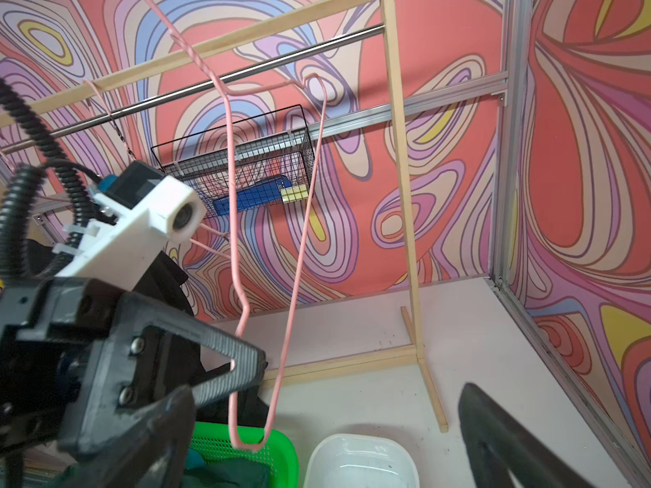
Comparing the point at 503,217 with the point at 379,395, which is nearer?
the point at 379,395

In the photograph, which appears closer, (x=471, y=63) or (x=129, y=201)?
(x=129, y=201)

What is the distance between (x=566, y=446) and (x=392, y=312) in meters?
0.39

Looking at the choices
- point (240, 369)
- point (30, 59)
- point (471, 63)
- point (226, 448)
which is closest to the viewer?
point (240, 369)

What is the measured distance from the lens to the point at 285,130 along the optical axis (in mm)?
597

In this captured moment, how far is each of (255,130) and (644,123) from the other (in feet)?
2.09

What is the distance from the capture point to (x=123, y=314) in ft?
0.48

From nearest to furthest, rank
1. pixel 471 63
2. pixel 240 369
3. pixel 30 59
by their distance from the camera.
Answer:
pixel 240 369 < pixel 471 63 < pixel 30 59

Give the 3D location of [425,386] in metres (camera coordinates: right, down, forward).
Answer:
(0.200, 0.267, 0.545)

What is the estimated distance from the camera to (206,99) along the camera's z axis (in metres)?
0.61

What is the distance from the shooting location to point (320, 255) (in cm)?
79.4

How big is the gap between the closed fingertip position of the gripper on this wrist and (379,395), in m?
0.53

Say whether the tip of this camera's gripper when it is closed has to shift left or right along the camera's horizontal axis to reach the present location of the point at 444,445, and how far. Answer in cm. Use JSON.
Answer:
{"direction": "right", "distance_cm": 19.9}

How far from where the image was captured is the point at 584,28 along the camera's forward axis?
37.4 cm

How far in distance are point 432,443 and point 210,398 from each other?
46.6cm

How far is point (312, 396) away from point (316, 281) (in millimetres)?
314

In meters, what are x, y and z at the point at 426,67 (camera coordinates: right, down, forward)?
(0.208, -0.338, 0.558)

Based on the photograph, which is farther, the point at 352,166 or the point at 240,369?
the point at 352,166

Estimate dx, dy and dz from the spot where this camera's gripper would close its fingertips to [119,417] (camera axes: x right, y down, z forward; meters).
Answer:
(-0.100, 0.027, 0.036)

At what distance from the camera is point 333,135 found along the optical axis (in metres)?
0.63

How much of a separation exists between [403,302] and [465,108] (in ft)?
1.52

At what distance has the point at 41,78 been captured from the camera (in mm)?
608

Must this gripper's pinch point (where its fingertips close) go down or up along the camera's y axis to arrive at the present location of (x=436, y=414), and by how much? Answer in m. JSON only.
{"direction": "down", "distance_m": 0.234}

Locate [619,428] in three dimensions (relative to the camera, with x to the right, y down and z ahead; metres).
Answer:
(0.479, 0.280, 0.440)

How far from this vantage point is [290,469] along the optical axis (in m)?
0.40

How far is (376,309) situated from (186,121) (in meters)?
0.65

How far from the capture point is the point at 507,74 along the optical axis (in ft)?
1.74
